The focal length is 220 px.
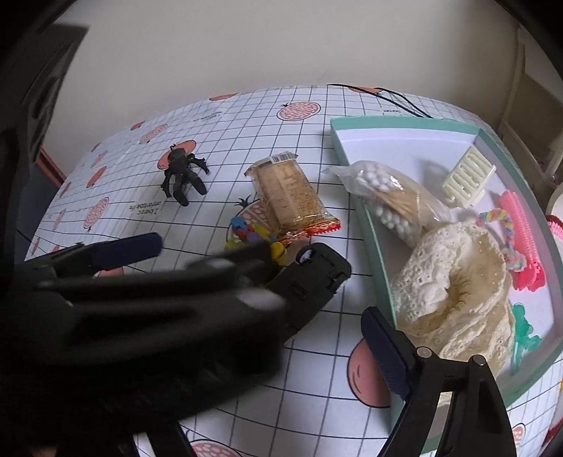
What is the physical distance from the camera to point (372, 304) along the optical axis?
0.14m

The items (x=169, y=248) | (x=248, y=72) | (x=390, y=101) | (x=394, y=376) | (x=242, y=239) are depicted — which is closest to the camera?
(x=394, y=376)

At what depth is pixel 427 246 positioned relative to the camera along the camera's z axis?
0.10 meters

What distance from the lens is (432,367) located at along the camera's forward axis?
5.9 cm

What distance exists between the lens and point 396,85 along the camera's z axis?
300mm

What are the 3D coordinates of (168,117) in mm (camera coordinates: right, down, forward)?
(-274, -305, 384)

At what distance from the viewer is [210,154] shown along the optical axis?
0.835 feet

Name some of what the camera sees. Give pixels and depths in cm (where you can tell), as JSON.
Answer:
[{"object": "green toy", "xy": [524, 334]}, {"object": "black toy", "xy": [317, 277], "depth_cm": 12.7}, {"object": "blocks", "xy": [253, 231], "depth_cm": 13.8}, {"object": "teal-rimmed box", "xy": [373, 238], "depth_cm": 12.9}, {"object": "lace cloth", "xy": [457, 281]}, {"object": "pink clip", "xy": [520, 238]}]

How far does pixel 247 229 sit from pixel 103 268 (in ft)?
0.32

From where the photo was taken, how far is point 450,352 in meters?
0.07

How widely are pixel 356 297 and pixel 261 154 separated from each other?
0.613ft

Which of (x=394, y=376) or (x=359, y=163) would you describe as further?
(x=359, y=163)

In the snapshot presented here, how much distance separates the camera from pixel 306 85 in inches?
12.78

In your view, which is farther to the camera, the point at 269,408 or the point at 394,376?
the point at 269,408

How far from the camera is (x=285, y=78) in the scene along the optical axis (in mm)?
350

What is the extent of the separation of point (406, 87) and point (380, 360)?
477 mm

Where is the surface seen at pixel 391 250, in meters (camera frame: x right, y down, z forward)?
(0.080, 0.002, 0.149)

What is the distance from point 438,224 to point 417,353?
7.8 cm
